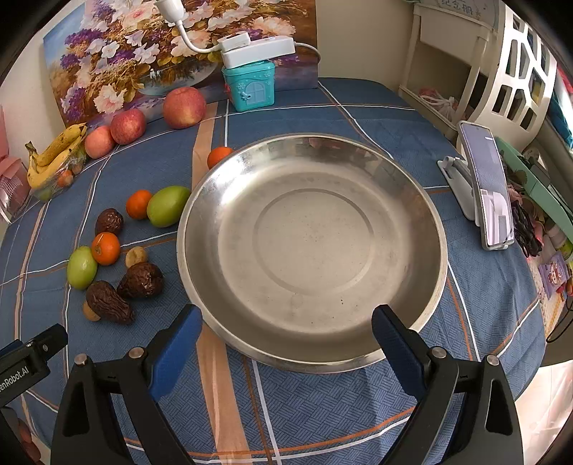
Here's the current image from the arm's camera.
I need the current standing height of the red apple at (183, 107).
0.064 meters
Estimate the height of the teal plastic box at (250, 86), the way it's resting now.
0.077 meters
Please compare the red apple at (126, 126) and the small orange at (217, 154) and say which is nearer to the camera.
the small orange
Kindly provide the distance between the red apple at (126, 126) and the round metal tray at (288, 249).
0.370 meters
